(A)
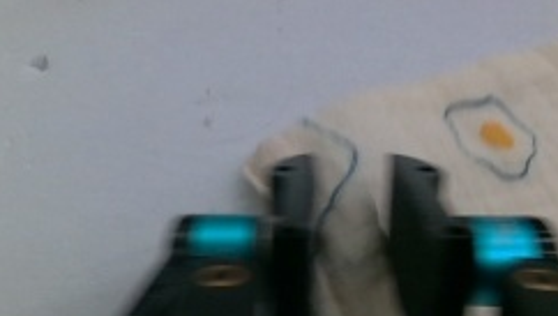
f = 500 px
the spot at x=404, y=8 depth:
187 mm
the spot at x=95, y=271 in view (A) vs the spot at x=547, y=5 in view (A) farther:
the spot at x=547, y=5 in view (A)
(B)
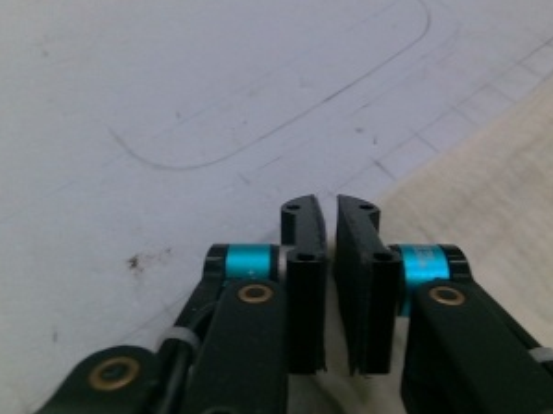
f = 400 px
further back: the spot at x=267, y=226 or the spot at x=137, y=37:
the spot at x=137, y=37
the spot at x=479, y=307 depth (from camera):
66 mm
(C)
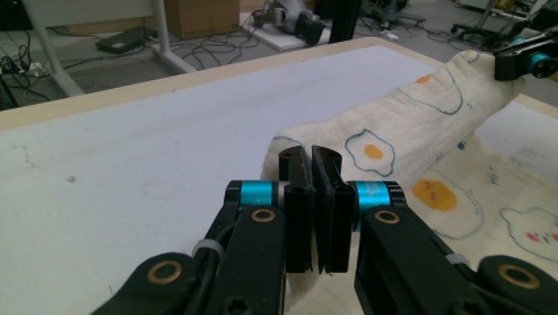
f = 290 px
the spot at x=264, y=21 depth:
2408 mm
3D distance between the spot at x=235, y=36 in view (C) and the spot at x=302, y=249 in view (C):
2501 mm
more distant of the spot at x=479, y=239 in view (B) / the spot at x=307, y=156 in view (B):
the spot at x=307, y=156 in view (B)
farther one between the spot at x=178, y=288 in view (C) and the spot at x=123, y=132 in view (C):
the spot at x=123, y=132 in view (C)
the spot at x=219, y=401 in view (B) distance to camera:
49 mm
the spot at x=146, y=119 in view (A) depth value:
154 mm
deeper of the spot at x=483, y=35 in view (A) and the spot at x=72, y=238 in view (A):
the spot at x=483, y=35 in view (A)
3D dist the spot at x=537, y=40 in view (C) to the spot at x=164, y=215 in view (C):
328 mm
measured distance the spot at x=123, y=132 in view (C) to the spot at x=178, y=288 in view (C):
252 mm
